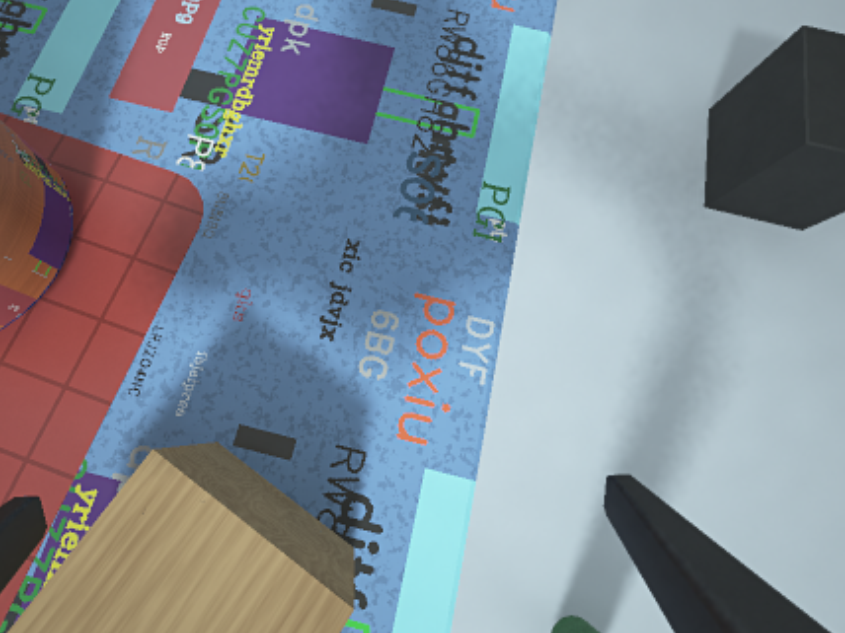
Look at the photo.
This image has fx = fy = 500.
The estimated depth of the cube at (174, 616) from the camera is 9.4 cm.
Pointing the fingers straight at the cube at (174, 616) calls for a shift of 2.9 cm left and 2.9 cm down.
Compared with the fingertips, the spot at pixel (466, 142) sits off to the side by 4.3 cm right.
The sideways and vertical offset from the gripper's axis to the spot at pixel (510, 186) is 5.8 cm right and 4.0 cm up.
